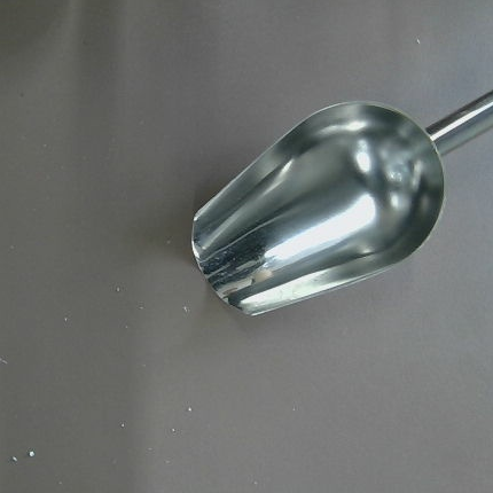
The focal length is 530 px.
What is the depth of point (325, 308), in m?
0.33
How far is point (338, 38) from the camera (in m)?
0.34
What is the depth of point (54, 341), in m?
0.33
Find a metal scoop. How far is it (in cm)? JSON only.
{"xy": [339, 201], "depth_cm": 30.5}
